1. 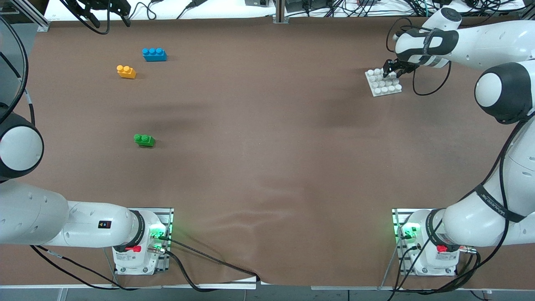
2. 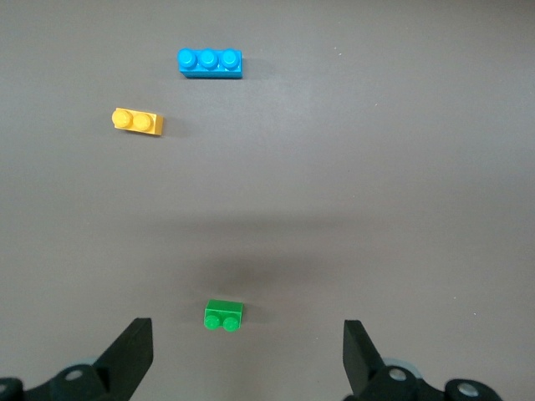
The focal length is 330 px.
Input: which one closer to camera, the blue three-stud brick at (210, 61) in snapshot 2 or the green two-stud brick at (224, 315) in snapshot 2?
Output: The blue three-stud brick is in front.
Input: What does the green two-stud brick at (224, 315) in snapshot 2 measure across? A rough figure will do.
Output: Something like 2 inches.
